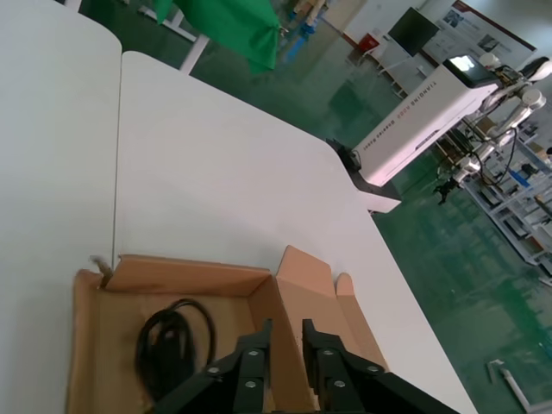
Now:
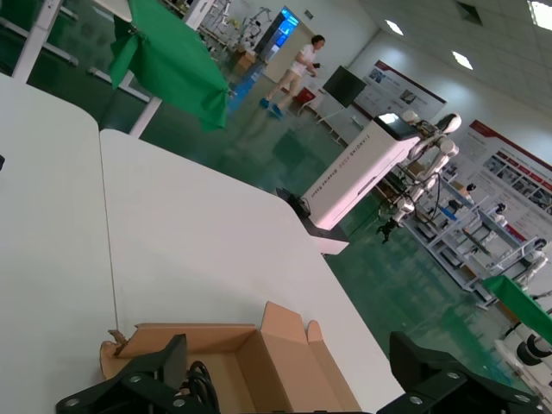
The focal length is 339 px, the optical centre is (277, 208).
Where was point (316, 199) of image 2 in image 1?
[368, 152]
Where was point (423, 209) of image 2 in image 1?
[489, 172]
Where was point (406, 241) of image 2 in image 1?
[466, 205]
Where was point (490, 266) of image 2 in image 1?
out of view
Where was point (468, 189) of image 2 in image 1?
[548, 152]
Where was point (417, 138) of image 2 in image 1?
[495, 86]
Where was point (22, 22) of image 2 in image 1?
out of view
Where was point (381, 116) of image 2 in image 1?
[453, 59]
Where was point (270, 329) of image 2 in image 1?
[288, 275]
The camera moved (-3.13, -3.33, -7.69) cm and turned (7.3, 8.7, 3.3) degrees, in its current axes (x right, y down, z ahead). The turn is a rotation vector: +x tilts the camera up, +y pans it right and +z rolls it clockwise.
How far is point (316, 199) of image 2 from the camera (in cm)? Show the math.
Match in image 1: (368, 152)
Lens distortion: small
With the camera's turn undone = (368, 152) rotated by (-7.3, -8.7, -3.3) degrees = (312, 193)
Disparity in y = 193 - 199 = -6 px, too small to triangulate
Depth ≈ 230.8 cm
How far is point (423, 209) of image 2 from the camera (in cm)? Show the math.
Match in image 1: (489, 172)
Lens distortion: small
With the camera's turn undone = (489, 172) rotated by (-7.3, -8.7, -3.3) degrees = (421, 207)
Disparity in x = 421 - 423 = -2 px, too small to triangulate
Depth ≈ 493.4 cm
